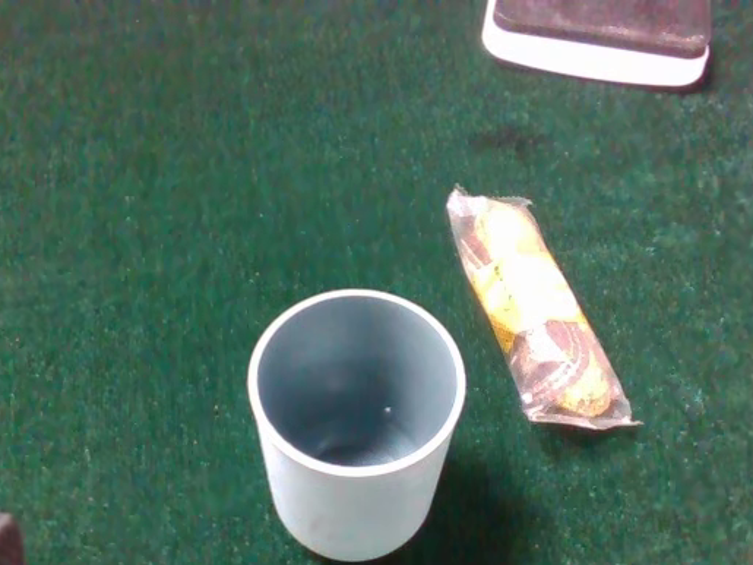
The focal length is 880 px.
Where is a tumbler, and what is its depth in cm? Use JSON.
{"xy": [356, 423], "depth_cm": 38.2}
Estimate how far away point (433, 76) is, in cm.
52.5
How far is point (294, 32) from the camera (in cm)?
54.1
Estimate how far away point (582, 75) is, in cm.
52.5
